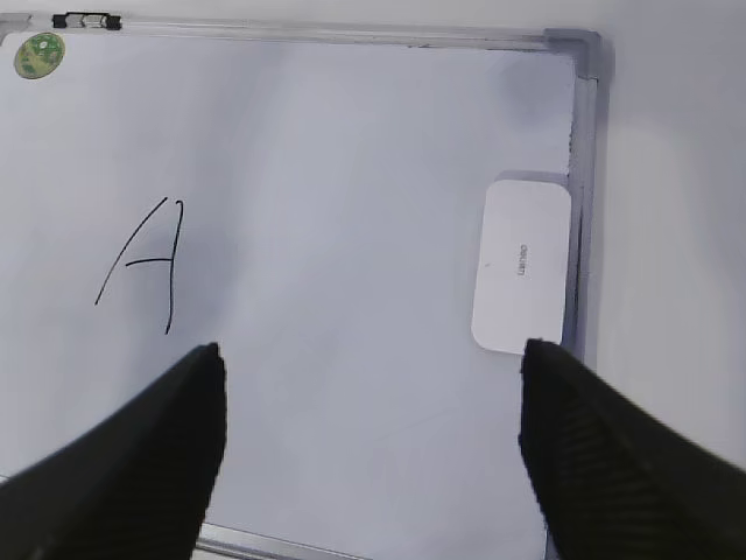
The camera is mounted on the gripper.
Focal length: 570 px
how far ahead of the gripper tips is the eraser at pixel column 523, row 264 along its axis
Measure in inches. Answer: 11.2 in
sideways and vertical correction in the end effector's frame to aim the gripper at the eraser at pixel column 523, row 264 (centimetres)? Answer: right by 12.0 cm, then down by 10.7 cm
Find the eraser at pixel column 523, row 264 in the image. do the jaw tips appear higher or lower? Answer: lower
